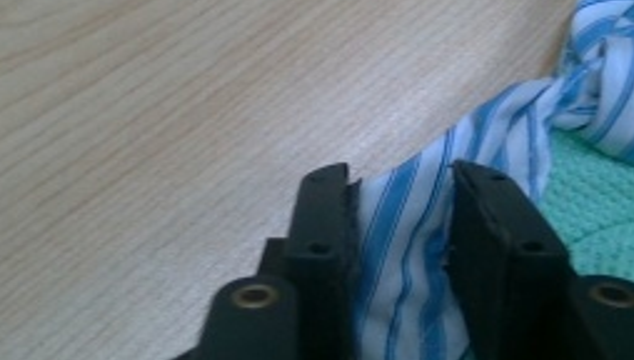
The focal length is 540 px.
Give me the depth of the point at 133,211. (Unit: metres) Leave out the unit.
0.113

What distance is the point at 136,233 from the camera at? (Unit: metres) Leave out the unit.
0.112

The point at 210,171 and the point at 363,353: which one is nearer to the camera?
point at 363,353

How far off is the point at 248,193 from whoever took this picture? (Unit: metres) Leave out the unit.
0.115

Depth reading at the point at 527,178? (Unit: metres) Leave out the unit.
0.092

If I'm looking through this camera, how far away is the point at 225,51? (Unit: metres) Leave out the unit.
0.125

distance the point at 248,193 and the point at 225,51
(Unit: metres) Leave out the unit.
0.035

